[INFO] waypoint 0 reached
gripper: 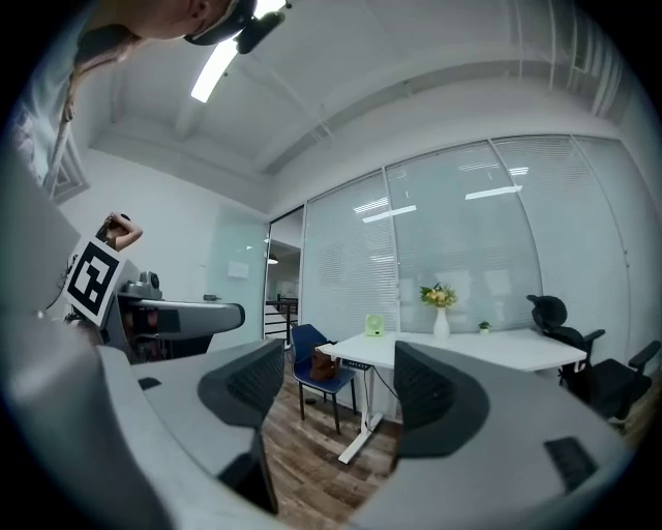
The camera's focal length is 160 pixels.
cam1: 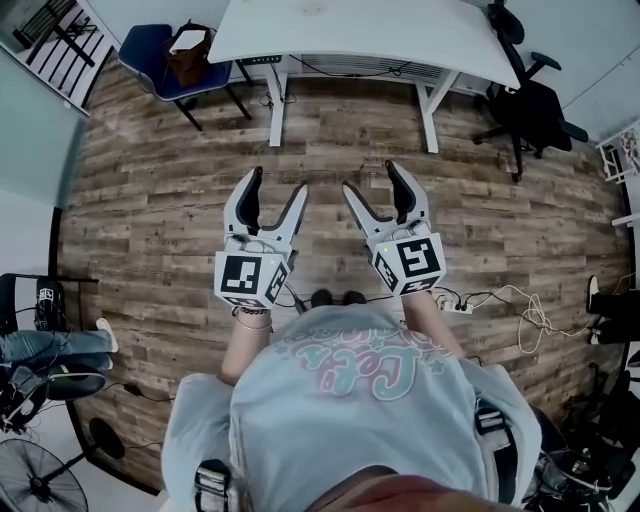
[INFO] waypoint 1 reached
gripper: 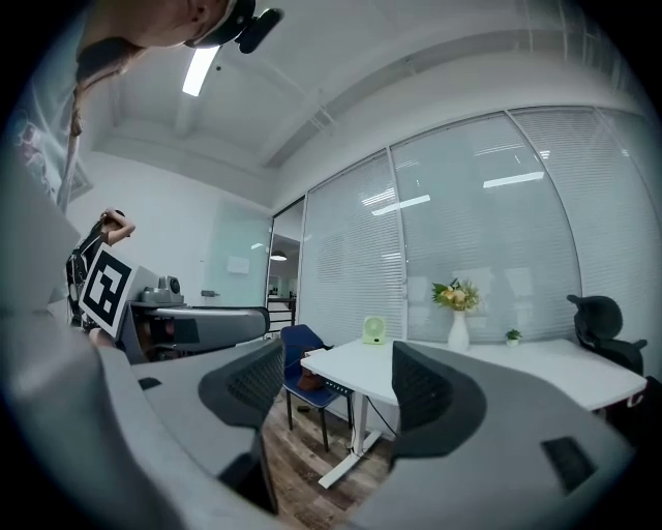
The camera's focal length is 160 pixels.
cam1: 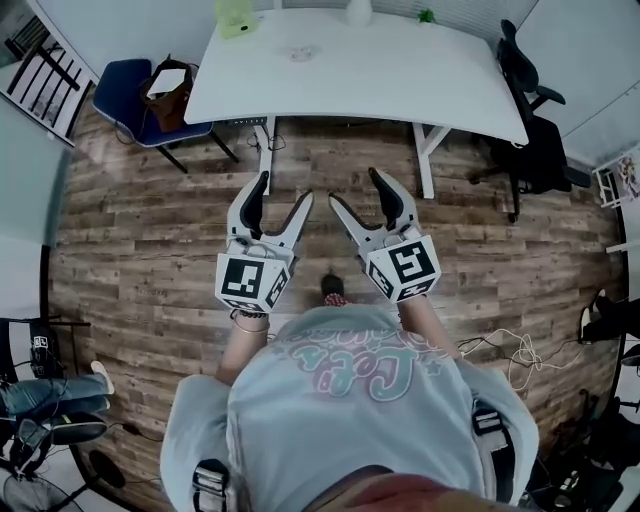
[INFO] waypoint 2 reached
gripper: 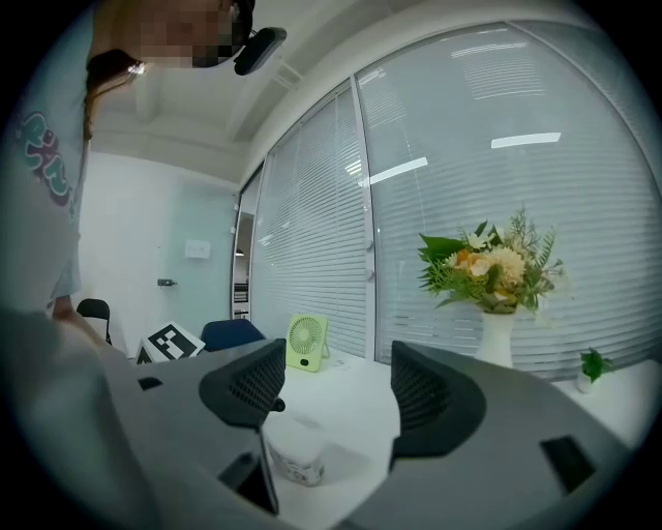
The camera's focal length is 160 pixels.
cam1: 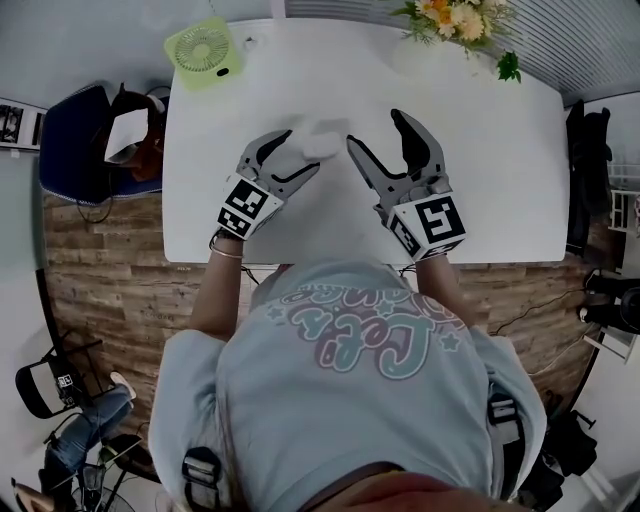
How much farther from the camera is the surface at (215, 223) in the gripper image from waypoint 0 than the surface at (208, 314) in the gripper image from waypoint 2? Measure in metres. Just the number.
0.26
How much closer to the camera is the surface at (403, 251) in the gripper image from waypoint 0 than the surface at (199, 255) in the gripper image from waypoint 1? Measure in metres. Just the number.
0.39
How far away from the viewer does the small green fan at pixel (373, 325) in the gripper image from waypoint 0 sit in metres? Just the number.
1.06
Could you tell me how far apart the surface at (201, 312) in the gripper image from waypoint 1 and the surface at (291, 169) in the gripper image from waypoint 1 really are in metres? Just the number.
2.82
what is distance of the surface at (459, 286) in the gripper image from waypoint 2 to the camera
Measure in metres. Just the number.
0.19
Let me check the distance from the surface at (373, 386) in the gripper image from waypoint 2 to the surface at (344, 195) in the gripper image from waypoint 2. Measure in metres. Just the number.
0.65
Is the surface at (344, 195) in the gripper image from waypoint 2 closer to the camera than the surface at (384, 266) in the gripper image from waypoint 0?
Yes
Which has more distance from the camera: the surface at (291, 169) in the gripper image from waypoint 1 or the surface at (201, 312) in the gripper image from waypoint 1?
surface at (291, 169) in the gripper image from waypoint 1
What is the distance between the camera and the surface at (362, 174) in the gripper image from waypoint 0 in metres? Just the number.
1.53
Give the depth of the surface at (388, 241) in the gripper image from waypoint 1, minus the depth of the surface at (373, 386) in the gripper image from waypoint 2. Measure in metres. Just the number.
0.76
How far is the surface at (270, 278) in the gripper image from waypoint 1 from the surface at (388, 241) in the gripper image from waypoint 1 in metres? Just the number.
1.87
